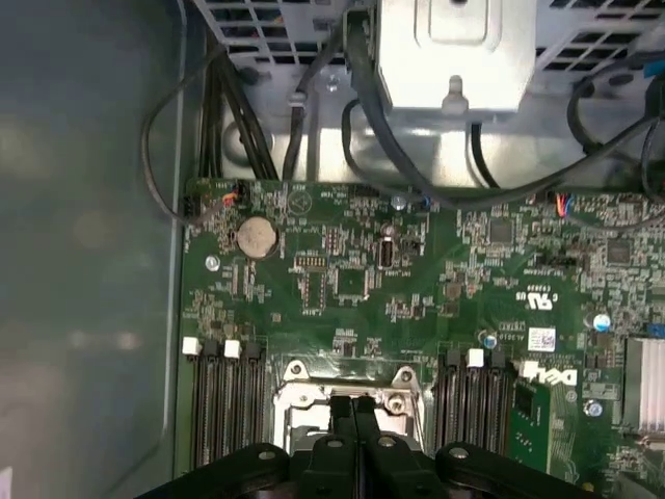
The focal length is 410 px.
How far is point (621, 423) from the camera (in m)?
0.201
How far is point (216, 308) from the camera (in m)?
0.214
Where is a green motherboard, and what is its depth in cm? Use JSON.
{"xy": [513, 307], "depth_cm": 20.5}
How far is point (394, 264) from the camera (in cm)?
20.9
